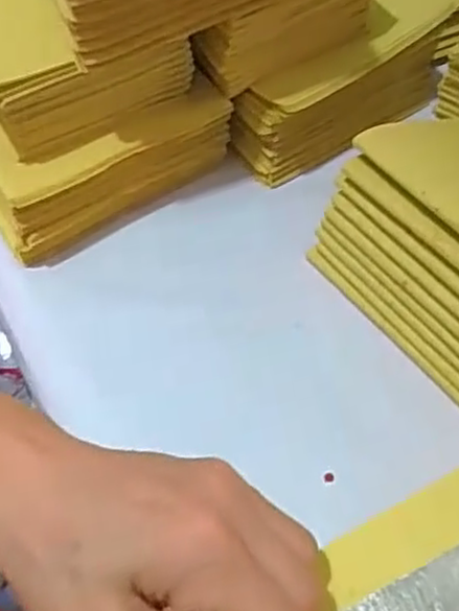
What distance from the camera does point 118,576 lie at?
0.225m

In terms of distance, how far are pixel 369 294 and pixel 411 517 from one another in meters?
0.190

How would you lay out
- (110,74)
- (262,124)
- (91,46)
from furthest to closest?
(262,124)
(110,74)
(91,46)

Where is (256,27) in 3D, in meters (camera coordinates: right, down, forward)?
(0.017, -0.171, 0.436)

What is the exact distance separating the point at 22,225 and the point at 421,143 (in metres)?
0.251

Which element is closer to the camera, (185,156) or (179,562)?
(179,562)

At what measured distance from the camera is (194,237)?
52.0 centimetres

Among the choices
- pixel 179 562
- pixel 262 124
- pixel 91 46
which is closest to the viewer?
pixel 179 562

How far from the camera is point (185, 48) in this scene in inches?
17.49

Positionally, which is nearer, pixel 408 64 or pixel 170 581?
pixel 170 581

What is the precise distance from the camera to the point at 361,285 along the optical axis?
1.536 ft

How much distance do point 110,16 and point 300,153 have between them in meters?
0.197

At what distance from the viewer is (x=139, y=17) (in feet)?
1.240

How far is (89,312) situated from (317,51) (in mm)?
241

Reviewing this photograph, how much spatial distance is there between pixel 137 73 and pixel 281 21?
0.317 feet

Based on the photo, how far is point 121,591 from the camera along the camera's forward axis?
22.6 centimetres

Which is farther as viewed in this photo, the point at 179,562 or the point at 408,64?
the point at 408,64

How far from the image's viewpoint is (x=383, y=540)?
0.974 ft

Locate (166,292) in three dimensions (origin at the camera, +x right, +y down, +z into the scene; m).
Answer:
(-0.044, -0.010, 0.519)

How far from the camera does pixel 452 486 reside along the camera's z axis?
30.4 cm

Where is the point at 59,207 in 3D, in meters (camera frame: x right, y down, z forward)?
(-0.106, -0.062, 0.456)

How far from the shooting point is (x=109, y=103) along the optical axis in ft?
1.468
